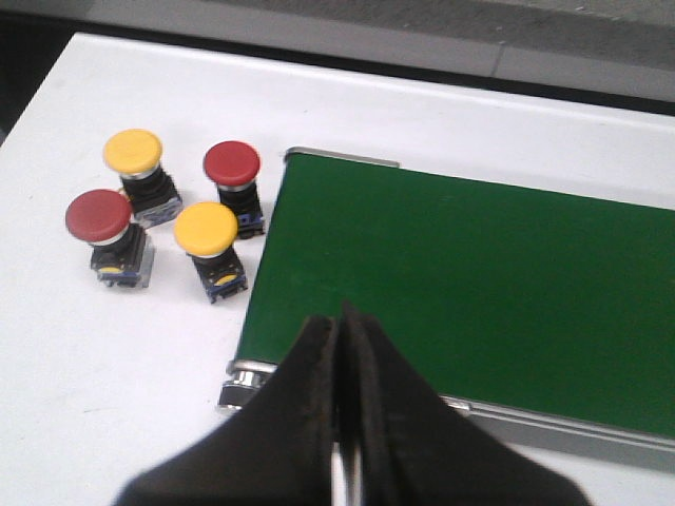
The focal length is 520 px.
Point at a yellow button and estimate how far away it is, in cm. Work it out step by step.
Position in the image: (207, 227)
Endpoints: (174, 229), (237, 229)
Size in the image = 237 - 174 = 63 px
Actual size ≈ 3.7 cm
Depth = focal length * actual size / size in the image = 520 * 3.7 / 63 = 30.5 cm
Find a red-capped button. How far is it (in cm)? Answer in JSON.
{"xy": [97, 216], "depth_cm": 31.4}
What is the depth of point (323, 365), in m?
0.09
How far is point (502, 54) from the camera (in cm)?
46.7
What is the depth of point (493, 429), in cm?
33.2
